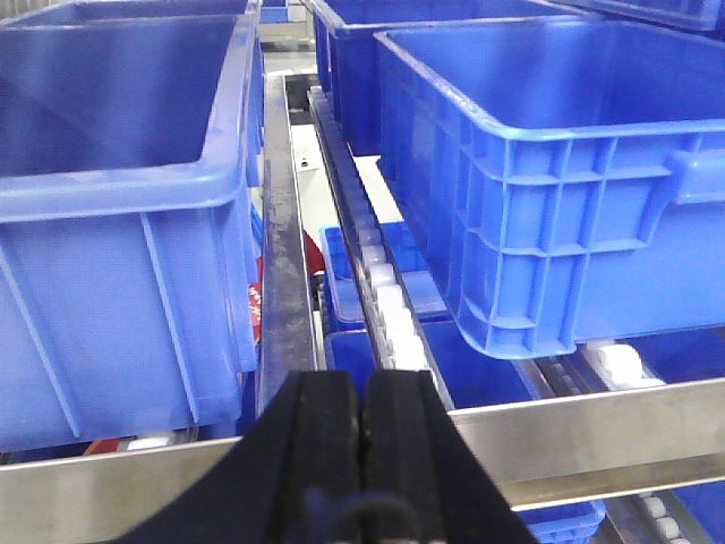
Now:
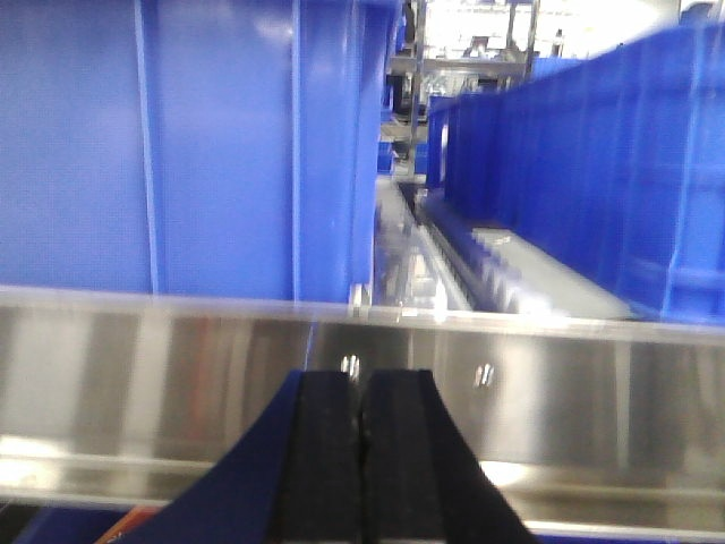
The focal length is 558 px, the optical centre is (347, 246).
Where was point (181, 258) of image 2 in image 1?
[149, 396]
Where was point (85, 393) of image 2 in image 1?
[98, 520]
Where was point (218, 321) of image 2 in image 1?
[192, 462]
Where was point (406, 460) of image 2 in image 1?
on the gripper
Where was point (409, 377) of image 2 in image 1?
on the gripper
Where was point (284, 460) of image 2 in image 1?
on the gripper
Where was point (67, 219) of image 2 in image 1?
[45, 388]
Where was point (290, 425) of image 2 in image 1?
on the gripper
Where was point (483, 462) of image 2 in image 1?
hidden
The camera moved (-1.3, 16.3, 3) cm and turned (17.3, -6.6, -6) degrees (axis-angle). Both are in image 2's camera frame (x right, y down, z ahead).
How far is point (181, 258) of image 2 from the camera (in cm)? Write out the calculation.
In image 1: (149, 396)
Lens distortion: small
Without the rotation = (149, 396) rotated by (-17.3, 6.6, 6) degrees = (173, 567)
Parallax in y = 567 - 258 = 309 px
Pixels from centre = 567 - 246 = 321 px
Depth = (focal length * move down - pixels from centre * move ahead) / parallax = (558 * 16.3 - 321 * 3) / 309 = (9095.4 - 963) / 309 = 8132.4 / 309 = 26.3 cm
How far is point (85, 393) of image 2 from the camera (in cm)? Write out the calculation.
In image 1: (98, 520)
Lens distortion: small
Without the rotation = (98, 520) rotated by (-17.3, 6.6, 6) degrees = (87, 718)
Parallax in y = 718 - 393 = 325 px
Pixels from centre = 718 - 246 = 472 px
Depth = (focal length * move down - pixels from centre * move ahead) / parallax = (558 * 16.3 - 472 * 3) / 325 = (9095.4 - 1416) / 325 = 7679.4 / 325 = 23.6 cm
